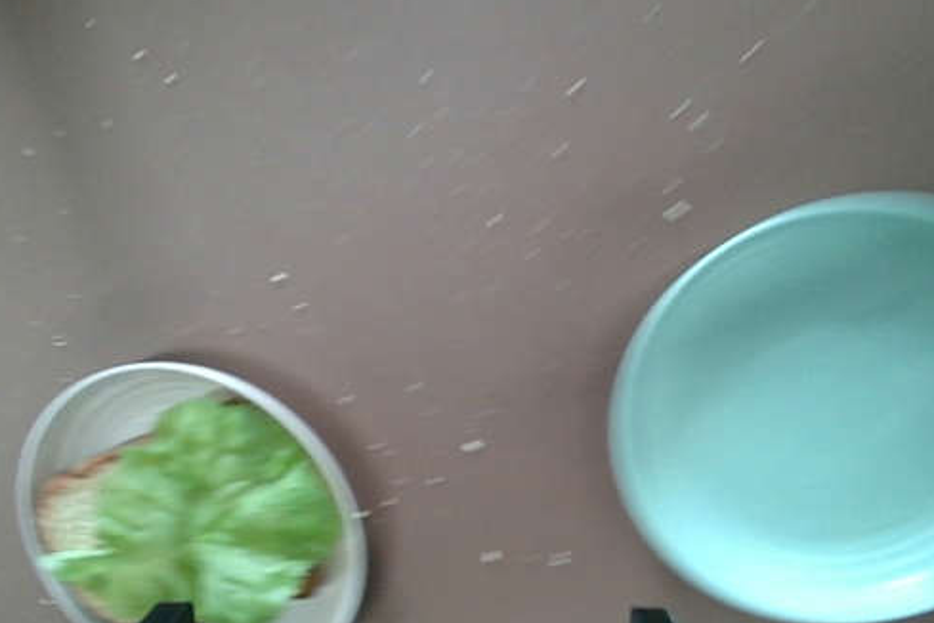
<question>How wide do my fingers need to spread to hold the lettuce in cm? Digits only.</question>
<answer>12.0</answer>
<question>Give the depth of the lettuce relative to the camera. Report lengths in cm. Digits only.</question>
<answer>39.9</answer>
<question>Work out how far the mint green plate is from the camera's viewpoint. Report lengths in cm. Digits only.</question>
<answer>34.2</answer>
